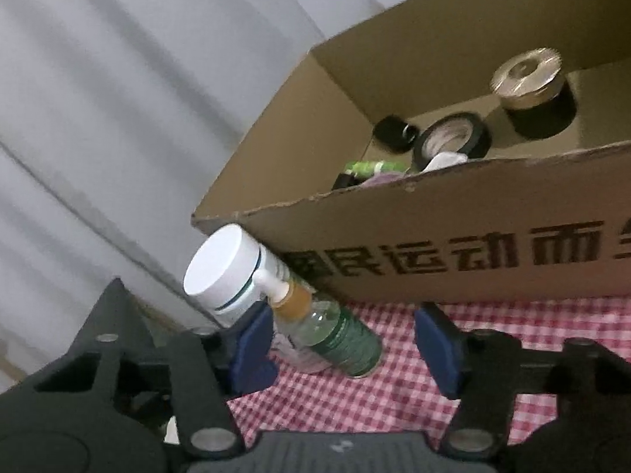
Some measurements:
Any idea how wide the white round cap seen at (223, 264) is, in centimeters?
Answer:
around 5.1 centimeters
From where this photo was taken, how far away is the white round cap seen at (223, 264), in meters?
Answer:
around 0.247 meters
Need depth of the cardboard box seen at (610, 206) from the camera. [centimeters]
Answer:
around 14.7 centimeters
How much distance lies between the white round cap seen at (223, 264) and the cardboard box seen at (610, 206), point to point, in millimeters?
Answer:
around 202 millimeters
